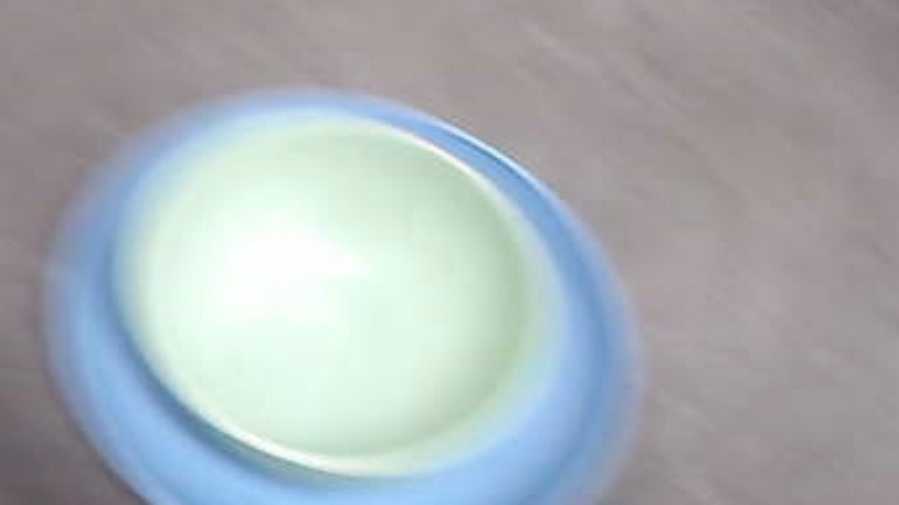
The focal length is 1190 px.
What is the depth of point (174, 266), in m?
0.411
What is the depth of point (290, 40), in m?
0.524
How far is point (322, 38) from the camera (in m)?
0.528
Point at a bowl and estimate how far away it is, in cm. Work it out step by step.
Location: (340, 295)
Endpoints: (53, 340), (624, 340)
Size in pixels = 624 − 53 = 571 px
Real size ≈ 21.0 cm
Distance from the camera = focal length × real size ÷ size in pixels = 1190 × 21.0 ÷ 571 = 43.8 cm
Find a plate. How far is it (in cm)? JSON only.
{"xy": [579, 461], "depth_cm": 42.4}
